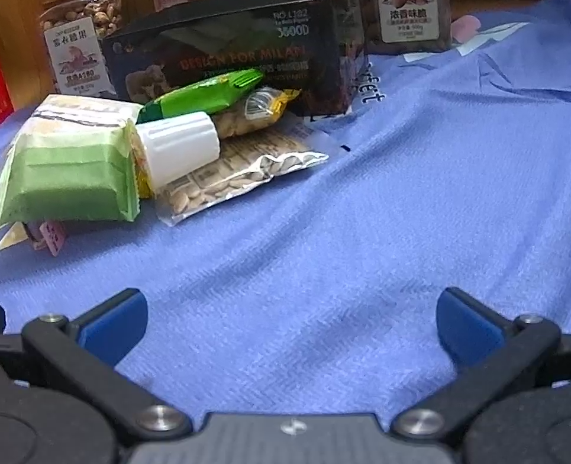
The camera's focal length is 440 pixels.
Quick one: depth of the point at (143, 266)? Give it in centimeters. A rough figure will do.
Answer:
20
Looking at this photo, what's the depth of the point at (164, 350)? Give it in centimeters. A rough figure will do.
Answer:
16
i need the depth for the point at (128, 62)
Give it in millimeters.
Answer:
334
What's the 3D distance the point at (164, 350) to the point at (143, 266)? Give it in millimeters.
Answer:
54
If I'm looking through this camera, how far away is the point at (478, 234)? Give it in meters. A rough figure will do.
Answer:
0.18
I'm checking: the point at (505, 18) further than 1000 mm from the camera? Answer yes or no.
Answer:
no
